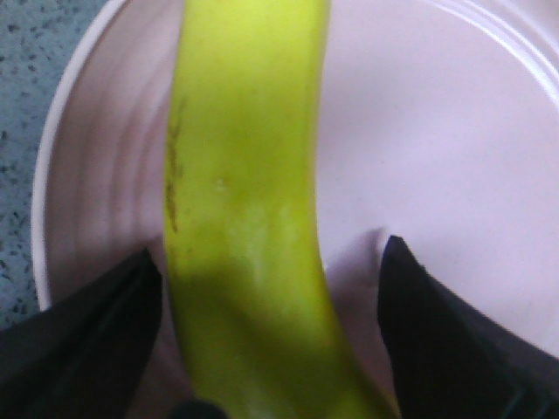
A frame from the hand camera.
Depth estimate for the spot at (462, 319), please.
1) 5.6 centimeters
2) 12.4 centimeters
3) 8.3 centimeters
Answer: 3
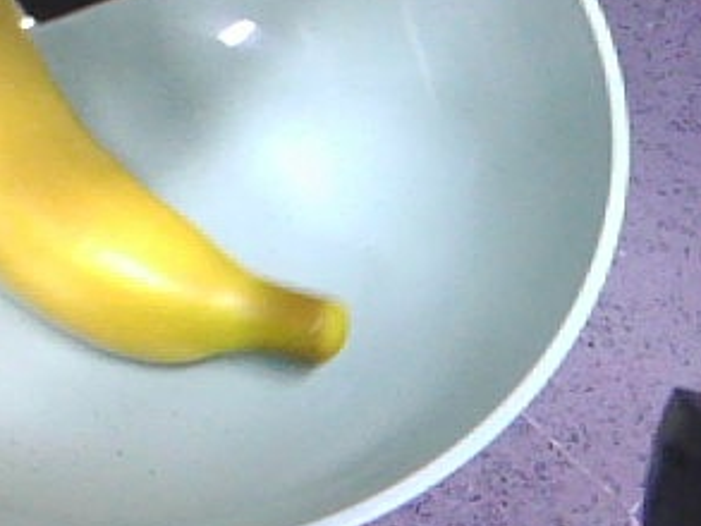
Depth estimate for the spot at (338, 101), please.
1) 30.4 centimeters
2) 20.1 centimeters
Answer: 1
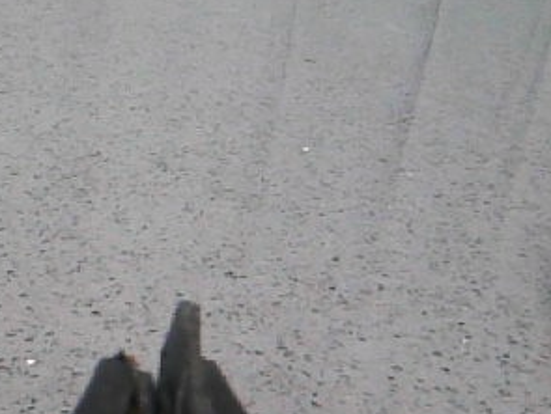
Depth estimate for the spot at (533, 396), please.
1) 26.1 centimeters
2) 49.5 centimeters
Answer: 1
